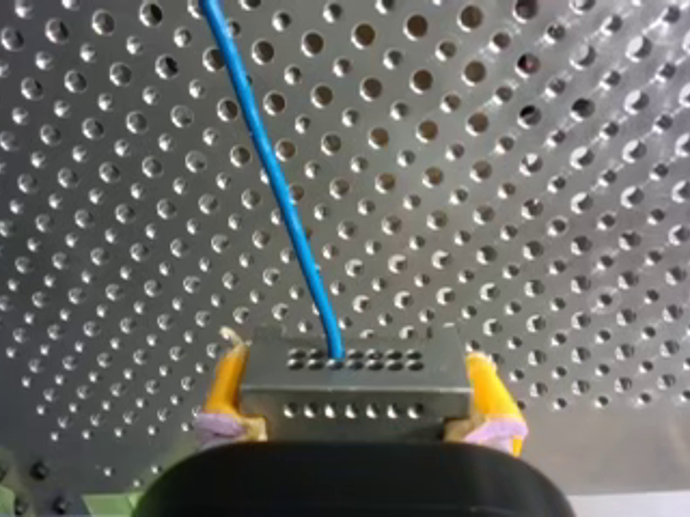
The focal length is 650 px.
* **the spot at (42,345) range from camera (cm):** 34.3
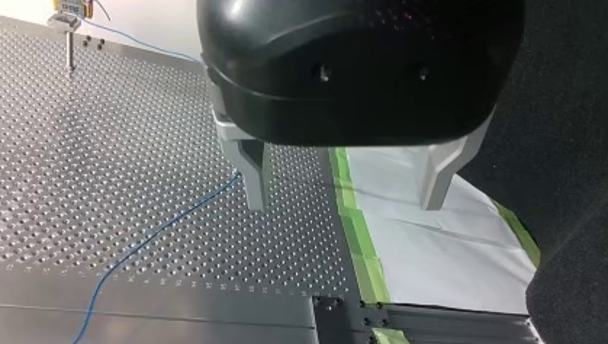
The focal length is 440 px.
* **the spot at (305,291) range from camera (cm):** 65.1
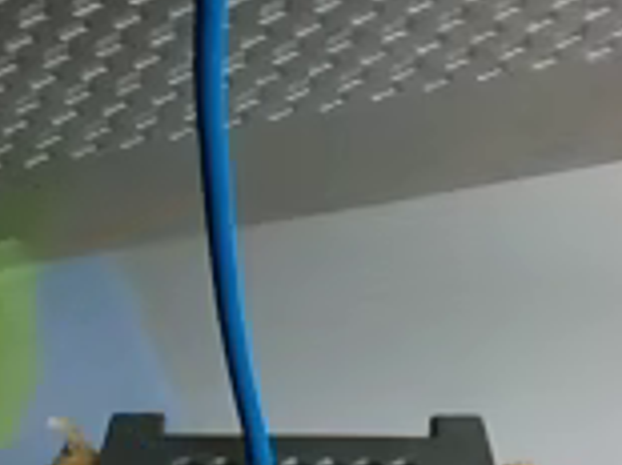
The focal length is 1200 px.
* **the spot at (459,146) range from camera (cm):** 49.0
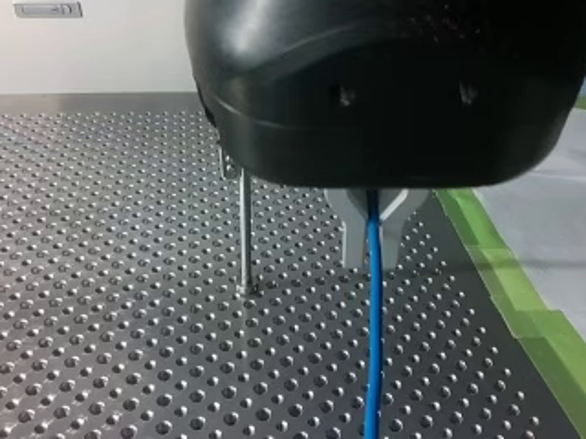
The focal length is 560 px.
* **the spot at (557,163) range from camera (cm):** 67.3
